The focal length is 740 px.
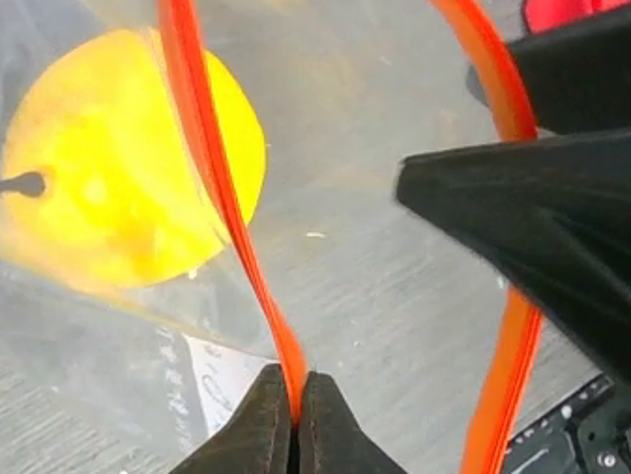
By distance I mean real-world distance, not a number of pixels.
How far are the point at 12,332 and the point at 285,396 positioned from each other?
0.740 ft

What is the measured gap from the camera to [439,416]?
0.419 m

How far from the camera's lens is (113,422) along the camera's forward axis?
0.334m

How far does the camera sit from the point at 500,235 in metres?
0.162

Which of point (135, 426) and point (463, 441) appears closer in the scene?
point (135, 426)

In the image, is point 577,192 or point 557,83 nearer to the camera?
point 577,192

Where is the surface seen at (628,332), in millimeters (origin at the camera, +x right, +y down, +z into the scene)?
(67, 20, 156)

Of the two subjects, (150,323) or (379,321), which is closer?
(150,323)

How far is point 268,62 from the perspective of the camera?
13.82 inches

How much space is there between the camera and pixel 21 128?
301mm

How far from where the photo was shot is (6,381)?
1.019 ft

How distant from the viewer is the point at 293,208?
364 mm

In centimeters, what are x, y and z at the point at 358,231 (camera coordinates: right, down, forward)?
(2.2, -0.2, 38.2)

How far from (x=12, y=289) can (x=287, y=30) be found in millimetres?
172

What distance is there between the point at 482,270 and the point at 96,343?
21.8cm

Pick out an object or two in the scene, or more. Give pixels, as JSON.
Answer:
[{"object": "pear", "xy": [124, 175]}, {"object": "red-orange zipper strip", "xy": [193, 128]}]

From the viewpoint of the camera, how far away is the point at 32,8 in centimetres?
30.4

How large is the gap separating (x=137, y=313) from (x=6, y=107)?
10.3 cm
